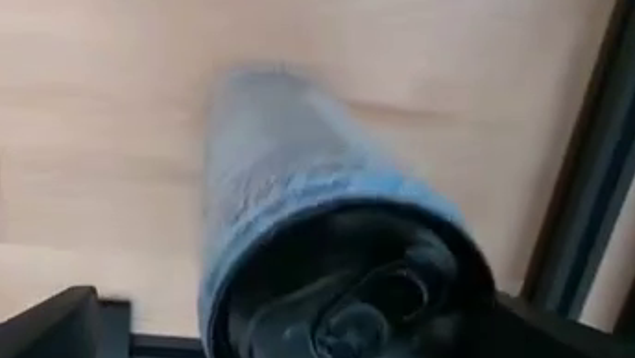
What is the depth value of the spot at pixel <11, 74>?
About 0.237 m.

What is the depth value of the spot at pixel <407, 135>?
About 0.279 m.

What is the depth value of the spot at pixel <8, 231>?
About 0.264 m.

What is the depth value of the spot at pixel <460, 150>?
About 0.287 m.

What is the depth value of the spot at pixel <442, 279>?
About 0.107 m.

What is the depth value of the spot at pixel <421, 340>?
About 0.108 m.

